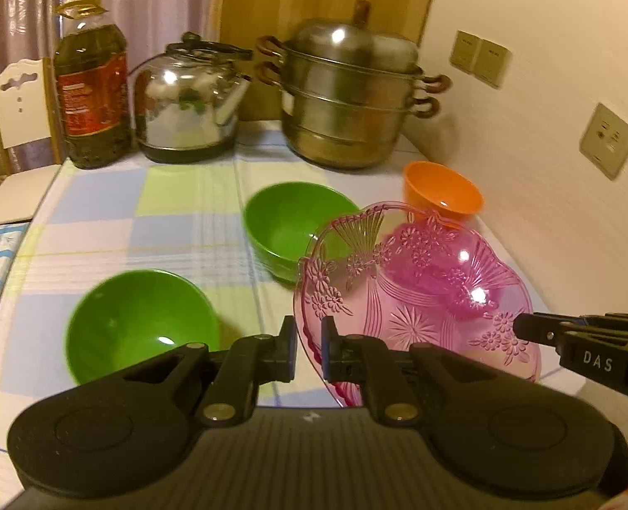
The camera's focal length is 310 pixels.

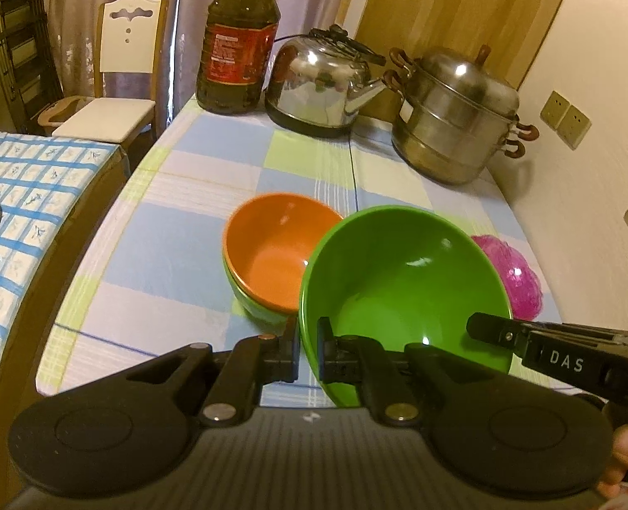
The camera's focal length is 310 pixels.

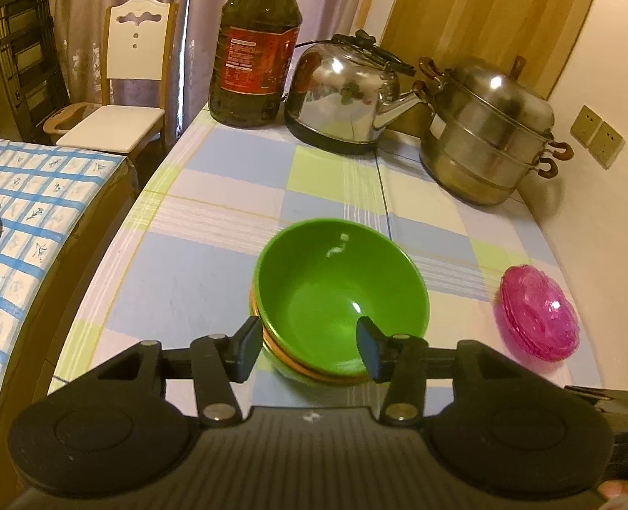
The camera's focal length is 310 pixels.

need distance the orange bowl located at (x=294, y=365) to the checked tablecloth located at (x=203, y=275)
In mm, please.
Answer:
184
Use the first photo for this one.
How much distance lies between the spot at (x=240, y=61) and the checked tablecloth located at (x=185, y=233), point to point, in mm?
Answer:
401
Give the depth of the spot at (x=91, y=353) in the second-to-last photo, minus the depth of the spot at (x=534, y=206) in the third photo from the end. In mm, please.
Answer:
-183
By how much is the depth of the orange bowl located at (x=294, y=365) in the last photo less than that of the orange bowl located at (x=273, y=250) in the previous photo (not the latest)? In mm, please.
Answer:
145
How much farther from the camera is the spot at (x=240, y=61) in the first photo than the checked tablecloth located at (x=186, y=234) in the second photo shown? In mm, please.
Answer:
150
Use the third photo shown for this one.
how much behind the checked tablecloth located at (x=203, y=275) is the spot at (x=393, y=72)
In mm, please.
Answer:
186
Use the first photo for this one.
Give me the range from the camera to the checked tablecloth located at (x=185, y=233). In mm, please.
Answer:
426
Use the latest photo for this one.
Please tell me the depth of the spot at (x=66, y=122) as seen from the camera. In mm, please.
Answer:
1267
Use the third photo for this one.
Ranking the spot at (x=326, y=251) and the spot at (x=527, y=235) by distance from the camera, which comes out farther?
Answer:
spot at (x=527, y=235)
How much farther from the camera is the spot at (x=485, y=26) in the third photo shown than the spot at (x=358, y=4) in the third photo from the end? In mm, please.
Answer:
87
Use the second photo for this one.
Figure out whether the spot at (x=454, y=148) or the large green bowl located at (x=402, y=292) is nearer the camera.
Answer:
large green bowl located at (x=402, y=292)
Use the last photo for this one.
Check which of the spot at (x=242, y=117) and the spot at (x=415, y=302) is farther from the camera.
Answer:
spot at (x=242, y=117)
